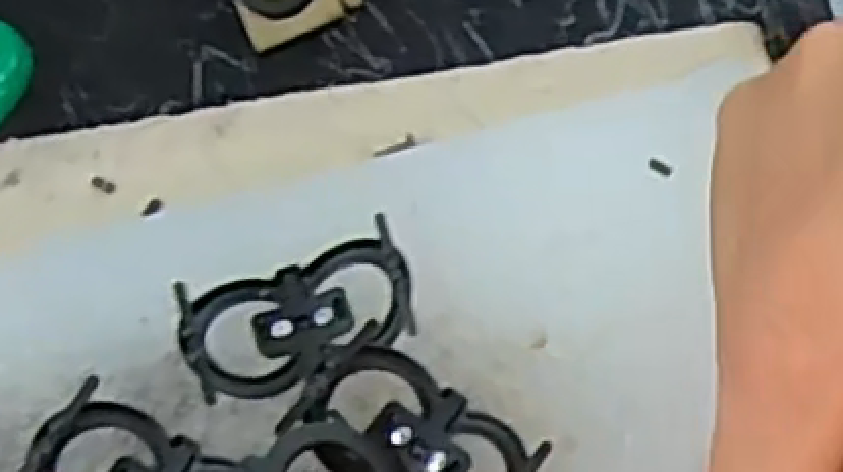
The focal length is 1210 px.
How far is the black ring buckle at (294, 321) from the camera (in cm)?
25.1
